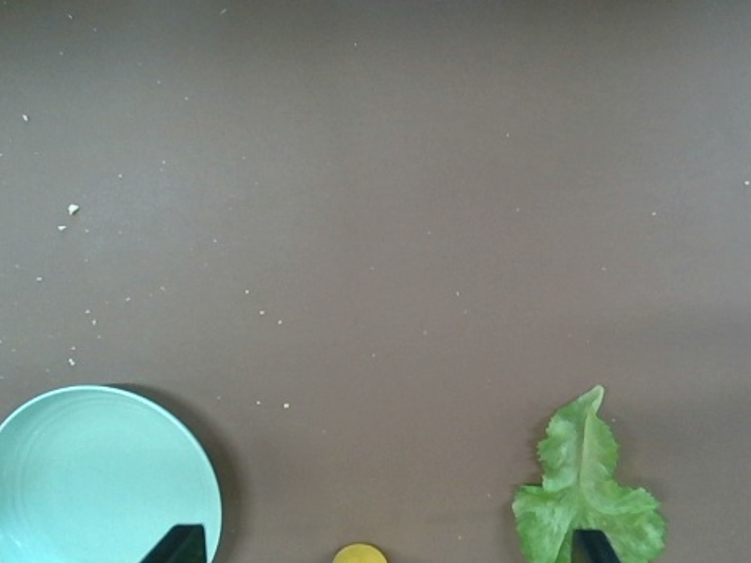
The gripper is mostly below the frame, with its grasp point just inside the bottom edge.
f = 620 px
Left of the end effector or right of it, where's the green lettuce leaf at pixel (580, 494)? right
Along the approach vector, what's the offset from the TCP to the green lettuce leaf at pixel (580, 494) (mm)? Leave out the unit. 308
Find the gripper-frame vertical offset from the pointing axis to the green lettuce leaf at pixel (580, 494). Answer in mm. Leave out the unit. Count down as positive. 116
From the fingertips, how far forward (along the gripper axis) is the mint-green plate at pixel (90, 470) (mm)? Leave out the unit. 332
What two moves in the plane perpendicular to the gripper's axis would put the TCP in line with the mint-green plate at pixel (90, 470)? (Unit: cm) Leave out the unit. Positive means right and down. -26.8, 10.4
